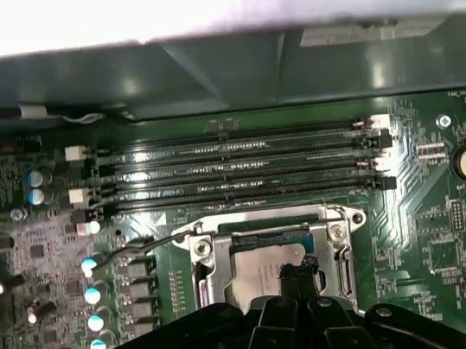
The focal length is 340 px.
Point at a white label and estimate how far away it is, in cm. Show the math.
Position in the image: (408, 27)
Edges: (302, 39), (441, 23)
Size in pixels = sqrt((441 - 302)**2 + (39 - 23)**2) = 140 px
Physical size ~ 3.0 cm
Distance from the camera = focal length * physical size / size in pixels = 340 * 3.0 / 140 = 7.3 cm
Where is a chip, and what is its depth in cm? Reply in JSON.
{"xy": [37, 250], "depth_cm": 17.9}
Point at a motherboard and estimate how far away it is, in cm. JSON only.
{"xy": [425, 167], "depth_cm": 18.6}
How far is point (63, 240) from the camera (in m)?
0.180
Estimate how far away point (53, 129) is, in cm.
17.9
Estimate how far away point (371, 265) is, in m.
0.184
